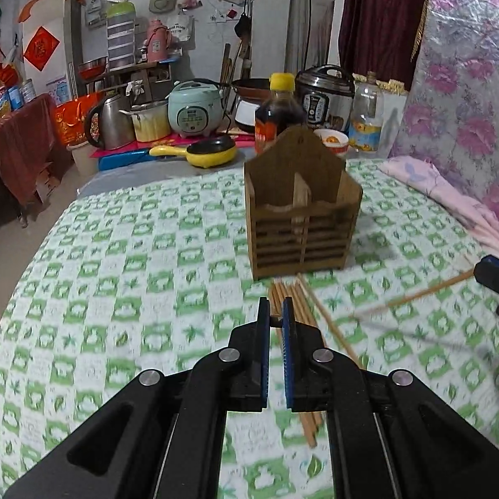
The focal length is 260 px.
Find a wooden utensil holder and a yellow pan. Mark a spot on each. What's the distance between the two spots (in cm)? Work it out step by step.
Wooden utensil holder: at (300, 232), depth ≈ 33.0 cm
Yellow pan: at (208, 151), depth ≈ 67.4 cm
Offset in the image plane ≈ 32.7 cm
Depth offset = 67.4 − 33.0 = 34.4 cm
Distance = √(offset in the image plane² + depth offset²) = √(32.7² + 34.4²) = 47.5 cm
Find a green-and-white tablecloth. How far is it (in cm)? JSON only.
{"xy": [129, 291], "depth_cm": 32.5}
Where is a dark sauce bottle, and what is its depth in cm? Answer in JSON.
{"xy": [279, 111], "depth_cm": 30.5}
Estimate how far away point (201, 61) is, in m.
1.835
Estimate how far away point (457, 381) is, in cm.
22.6
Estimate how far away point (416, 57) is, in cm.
52.9
